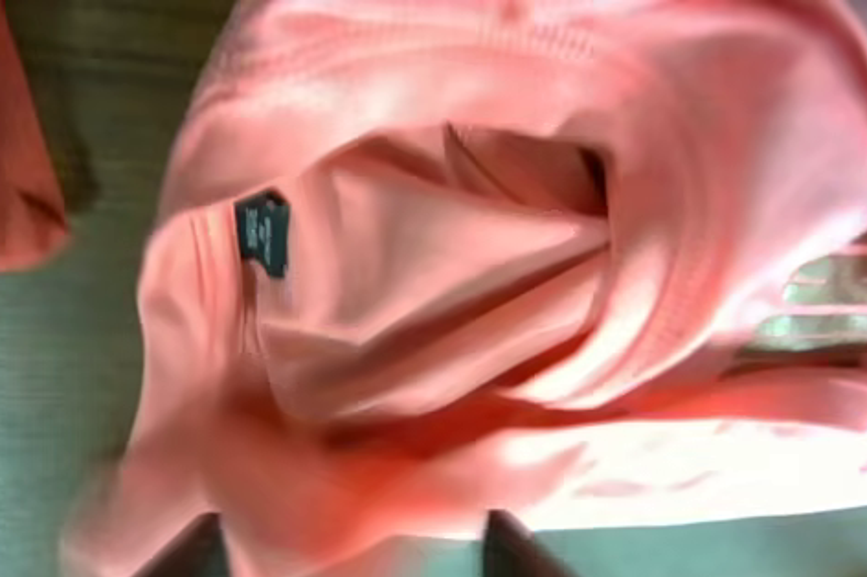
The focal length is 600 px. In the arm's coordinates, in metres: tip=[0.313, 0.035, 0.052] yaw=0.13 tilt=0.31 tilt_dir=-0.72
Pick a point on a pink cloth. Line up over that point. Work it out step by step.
Pink cloth: at (487, 359)
Spot straight below the gripper: (310, 336)
Error right in the picture: about 0.040 m
Error up in the picture: about -0.006 m
Picture right, in the arm's axes = (cos(yaw), sin(yaw)) = (cos(0.13), sin(0.13)) = (0.992, 0.130)
Picture up, in the arm's axes = (-sin(yaw), cos(yaw)) = (-0.130, 0.992)
Move = error right * picture right + error up * picture up = 0.040 * (0.992, 0.130) + (-0.006) * (-0.130, 0.992) = (0.040, -0.001) m
New position = tip + move = (0.313, 0.035) + (0.040, -0.001) = (0.353, 0.034) m
Distance to move = sqrt(0.040^2 + (-0.001)^2) = 0.040 m
Lined up already (within 0.02 m)? 0.040 >= 0.02, so no
